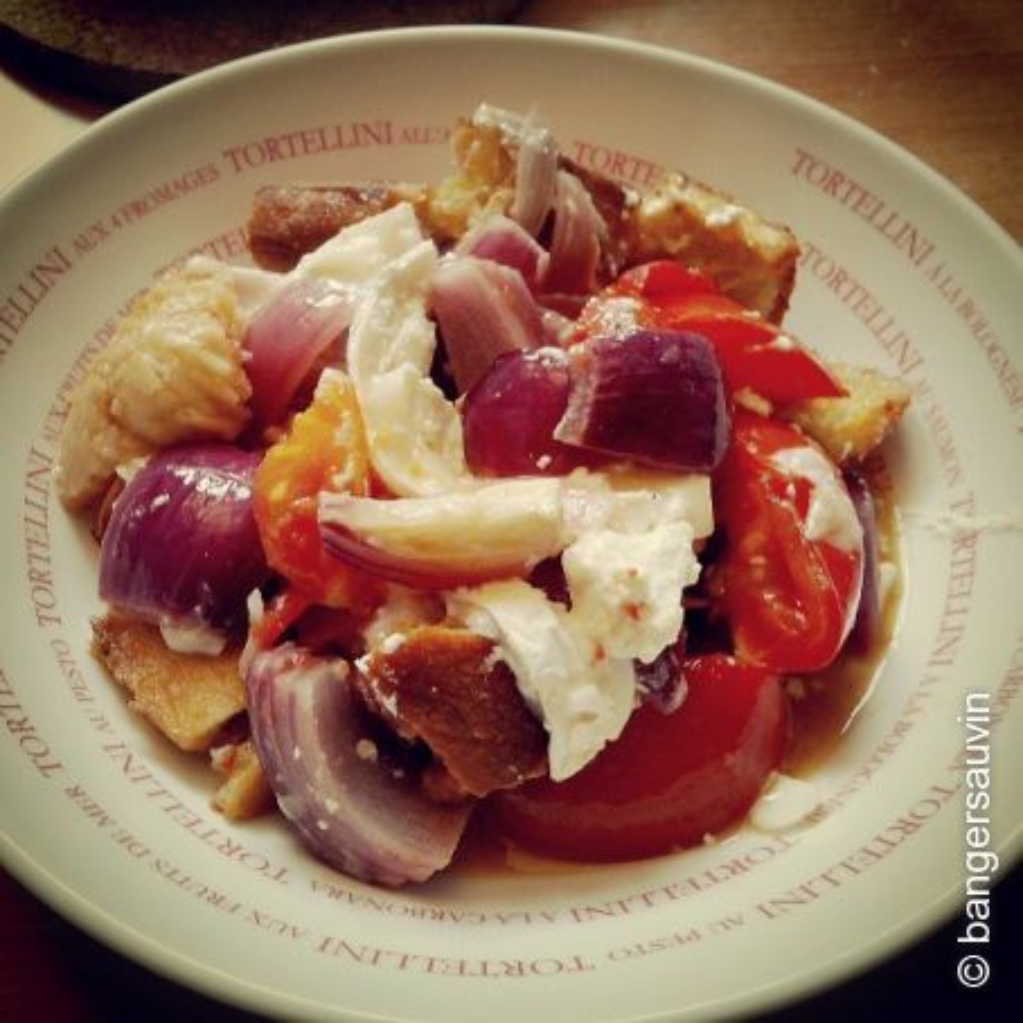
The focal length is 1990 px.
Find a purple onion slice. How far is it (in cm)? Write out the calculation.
Pixel: (343, 774)
Endpoints: (255, 654), (424, 879)
Size in the image = sqrt((424 - 255)**2 + (879 - 654)**2) = 281 px
Physical size ~ 5.6 cm
Depth = focal length * physical size / size in the image = 1990 * 5.6 / 281 = 39.7 cm
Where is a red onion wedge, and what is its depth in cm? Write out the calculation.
Pixel: (447, 532)
Endpoints: (323, 539), (564, 526)
Size in the image = sqrt((564 - 323)**2 + (539 - 526)**2) = 241 px
Physical size ~ 4.7 cm
Depth = focal length * physical size / size in the image = 1990 * 4.7 / 241 = 38.8 cm
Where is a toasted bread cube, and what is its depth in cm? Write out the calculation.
Pixel: (314, 217)
Endpoints: (248, 237), (422, 185)
Size in the image = sqrt((422 - 248)**2 + (237 - 185)**2) = 182 px
Physical size ~ 4.4 cm
Depth = focal length * physical size / size in the image = 1990 * 4.4 / 182 = 48.1 cm
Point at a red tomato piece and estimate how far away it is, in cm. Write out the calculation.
Pixel: (661, 774)
Endpoints: (526, 848), (787, 704)
Size in the image = sqrt((787 - 526)**2 + (848 - 704)**2) = 298 px
Physical size ~ 6.2 cm
Depth = focal length * physical size / size in the image = 1990 * 6.2 / 298 = 41.4 cm
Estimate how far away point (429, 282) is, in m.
0.44
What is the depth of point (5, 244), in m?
0.46
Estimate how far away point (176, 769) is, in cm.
41.5
